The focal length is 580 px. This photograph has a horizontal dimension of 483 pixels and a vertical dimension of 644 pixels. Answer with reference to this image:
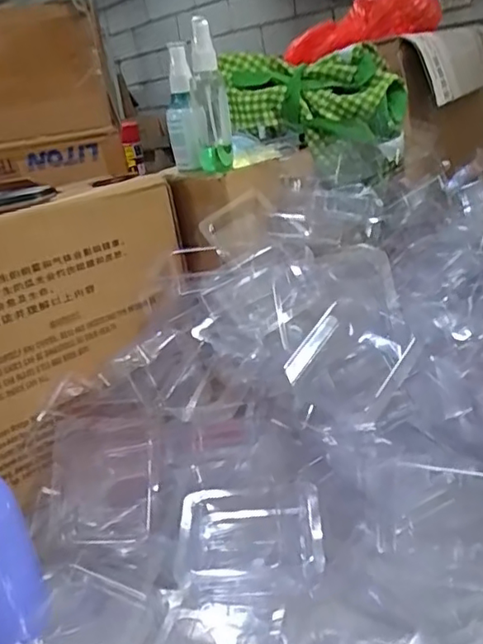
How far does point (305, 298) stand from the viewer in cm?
47.6

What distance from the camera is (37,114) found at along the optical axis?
0.749m

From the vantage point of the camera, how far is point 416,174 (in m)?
0.656

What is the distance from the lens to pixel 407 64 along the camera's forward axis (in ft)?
2.335

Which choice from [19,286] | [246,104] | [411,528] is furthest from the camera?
[246,104]

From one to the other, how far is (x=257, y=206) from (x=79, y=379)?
0.242 metres

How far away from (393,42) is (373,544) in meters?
0.591

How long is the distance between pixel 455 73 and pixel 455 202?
0.689 ft

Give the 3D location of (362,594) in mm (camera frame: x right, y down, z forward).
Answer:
(82, 185, 394)

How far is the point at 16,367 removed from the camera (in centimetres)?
53.2

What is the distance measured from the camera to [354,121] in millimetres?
630

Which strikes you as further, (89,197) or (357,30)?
(357,30)

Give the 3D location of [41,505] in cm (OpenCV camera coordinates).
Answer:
(-18.7, 17.2, 54.8)

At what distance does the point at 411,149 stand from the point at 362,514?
0.409 meters

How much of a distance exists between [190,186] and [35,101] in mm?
280

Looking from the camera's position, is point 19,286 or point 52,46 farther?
point 52,46

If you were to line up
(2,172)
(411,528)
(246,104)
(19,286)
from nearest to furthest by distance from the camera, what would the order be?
(411,528), (19,286), (246,104), (2,172)

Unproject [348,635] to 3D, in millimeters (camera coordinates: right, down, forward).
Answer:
(68, 201, 372)

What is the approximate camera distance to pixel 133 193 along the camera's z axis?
578 millimetres

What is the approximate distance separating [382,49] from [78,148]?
39.7 centimetres

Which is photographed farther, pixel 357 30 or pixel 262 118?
pixel 357 30

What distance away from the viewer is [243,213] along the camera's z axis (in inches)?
22.66

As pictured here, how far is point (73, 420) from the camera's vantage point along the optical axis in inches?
22.44
